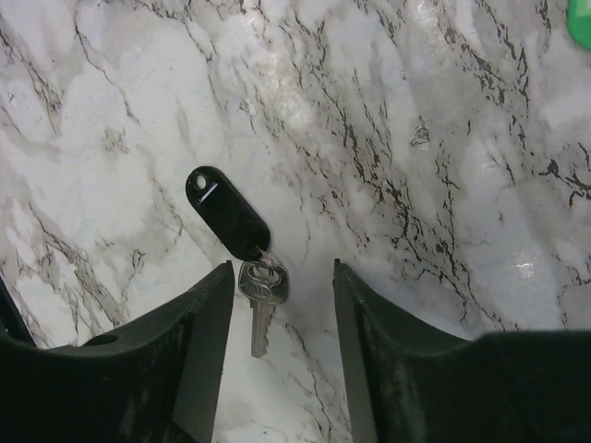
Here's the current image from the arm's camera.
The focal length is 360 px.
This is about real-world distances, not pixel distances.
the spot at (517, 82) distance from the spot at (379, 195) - 2.2 inches
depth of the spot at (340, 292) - 5.2 inches
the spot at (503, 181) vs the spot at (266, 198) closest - the spot at (503, 181)
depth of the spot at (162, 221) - 7.0 inches
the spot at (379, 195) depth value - 5.4 inches
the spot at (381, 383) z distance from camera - 2.7 inches
